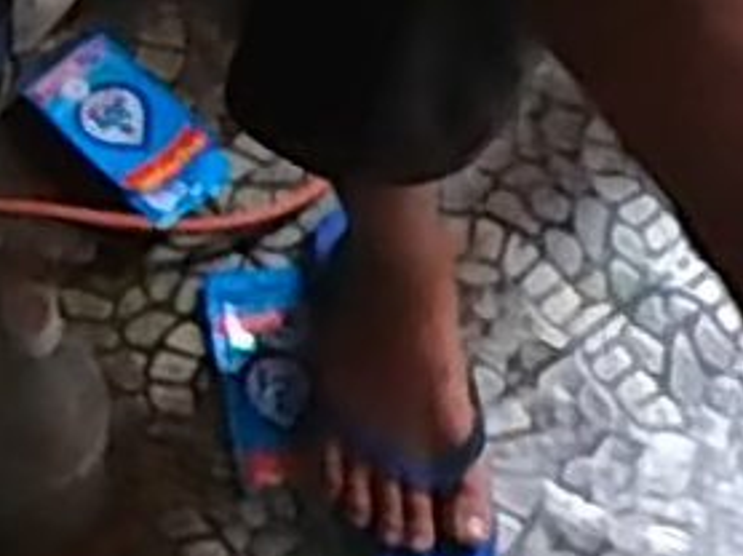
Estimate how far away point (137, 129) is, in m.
1.27
